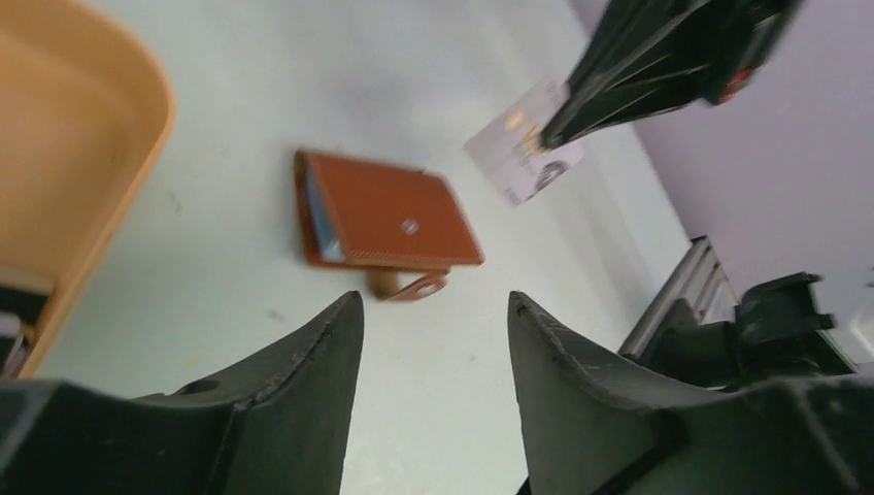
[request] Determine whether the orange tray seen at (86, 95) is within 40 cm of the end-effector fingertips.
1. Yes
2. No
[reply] 1
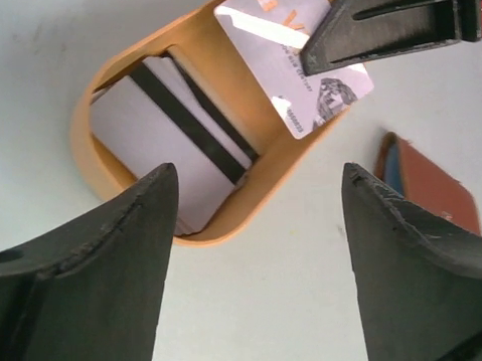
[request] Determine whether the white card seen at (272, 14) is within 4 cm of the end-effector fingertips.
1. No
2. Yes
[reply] 1
